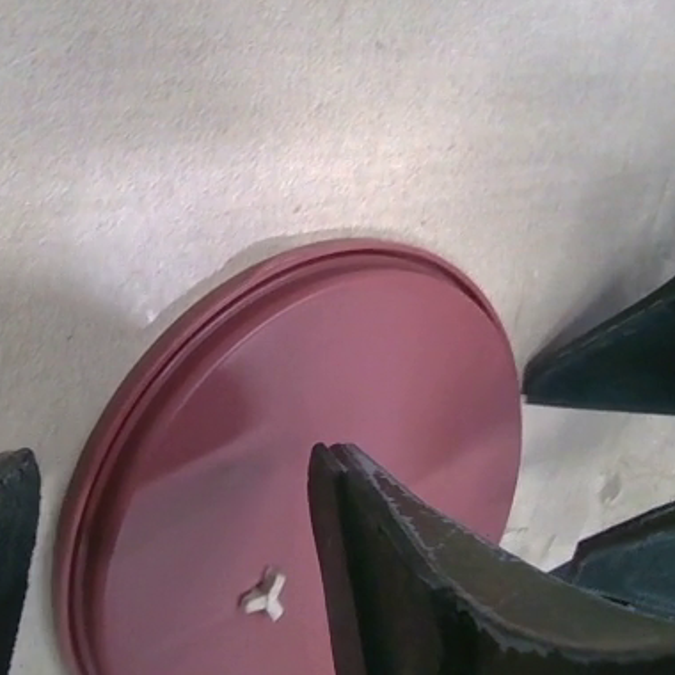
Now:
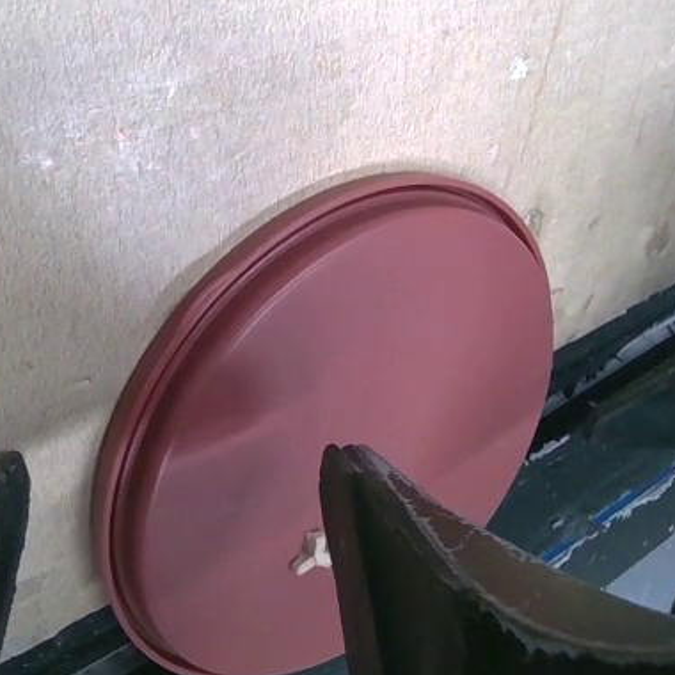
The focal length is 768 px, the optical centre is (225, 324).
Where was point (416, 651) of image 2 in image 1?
on the gripper
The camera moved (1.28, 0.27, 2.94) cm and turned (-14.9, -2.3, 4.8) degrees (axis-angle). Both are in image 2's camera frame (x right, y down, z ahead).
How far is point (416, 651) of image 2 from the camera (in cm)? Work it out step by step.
In image 1: it moves with the camera, so can't triangulate
Estimated depth ≈ 9.0 cm
